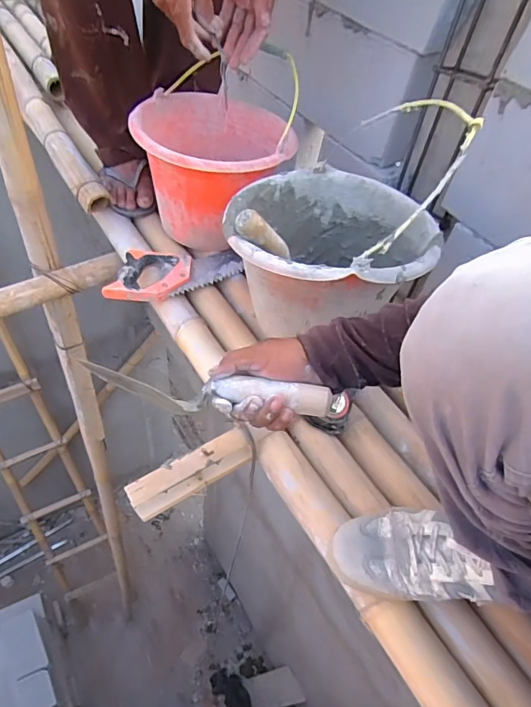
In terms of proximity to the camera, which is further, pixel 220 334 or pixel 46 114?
pixel 46 114

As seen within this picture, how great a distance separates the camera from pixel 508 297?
0.769 feet

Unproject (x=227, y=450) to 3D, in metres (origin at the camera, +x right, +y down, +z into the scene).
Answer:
(-0.055, 0.139, 0.603)

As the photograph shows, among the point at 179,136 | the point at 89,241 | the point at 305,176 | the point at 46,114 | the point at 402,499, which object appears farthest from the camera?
the point at 89,241

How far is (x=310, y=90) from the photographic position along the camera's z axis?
1.027m

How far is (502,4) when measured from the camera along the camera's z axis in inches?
29.81

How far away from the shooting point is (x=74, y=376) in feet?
3.656

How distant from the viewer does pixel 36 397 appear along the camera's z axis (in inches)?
90.11

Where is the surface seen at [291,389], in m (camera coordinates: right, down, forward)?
(0.026, 0.041, 0.458)

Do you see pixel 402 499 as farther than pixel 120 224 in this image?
No

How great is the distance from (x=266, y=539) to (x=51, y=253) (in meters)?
1.927

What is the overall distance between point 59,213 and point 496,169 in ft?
5.843

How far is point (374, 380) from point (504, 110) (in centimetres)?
51.8

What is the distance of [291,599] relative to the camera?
7.317ft

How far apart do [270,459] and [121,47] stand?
775mm

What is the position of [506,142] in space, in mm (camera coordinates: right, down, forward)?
(355, -307, 724)

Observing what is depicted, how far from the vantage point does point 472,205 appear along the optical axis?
0.789 meters

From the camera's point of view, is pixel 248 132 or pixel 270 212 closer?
pixel 270 212

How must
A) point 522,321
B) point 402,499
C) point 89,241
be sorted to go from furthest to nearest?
point 89,241, point 402,499, point 522,321

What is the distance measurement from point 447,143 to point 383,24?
0.226 meters

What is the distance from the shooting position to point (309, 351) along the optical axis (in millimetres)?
458

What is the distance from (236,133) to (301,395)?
26.02 inches

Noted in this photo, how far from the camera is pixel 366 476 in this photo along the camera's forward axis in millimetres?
621
